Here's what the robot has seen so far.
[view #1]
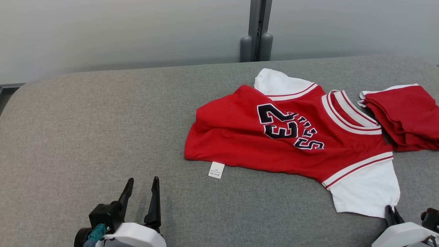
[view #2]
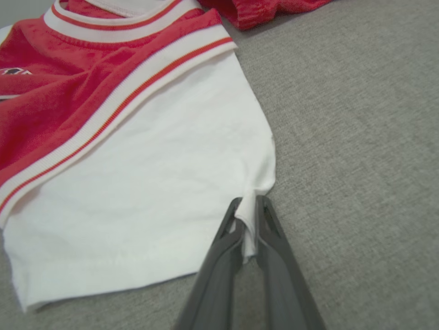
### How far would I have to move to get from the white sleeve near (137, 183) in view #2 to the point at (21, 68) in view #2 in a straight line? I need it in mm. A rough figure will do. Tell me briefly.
About 180 millimetres, straight-line.

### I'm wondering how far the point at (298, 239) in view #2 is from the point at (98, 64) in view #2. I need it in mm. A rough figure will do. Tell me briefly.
The distance is about 145 millimetres.

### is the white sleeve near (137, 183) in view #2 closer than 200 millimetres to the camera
Yes.

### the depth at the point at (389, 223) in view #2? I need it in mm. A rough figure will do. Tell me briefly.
About 79 millimetres.

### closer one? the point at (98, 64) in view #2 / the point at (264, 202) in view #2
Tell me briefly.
The point at (264, 202) in view #2 is nearer the lens.

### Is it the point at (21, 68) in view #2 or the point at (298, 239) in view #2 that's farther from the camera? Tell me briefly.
The point at (21, 68) in view #2, by depth.

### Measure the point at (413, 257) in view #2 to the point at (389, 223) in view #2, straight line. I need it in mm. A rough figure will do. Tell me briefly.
Roughly 14 millimetres.

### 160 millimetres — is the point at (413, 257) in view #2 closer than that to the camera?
Yes.

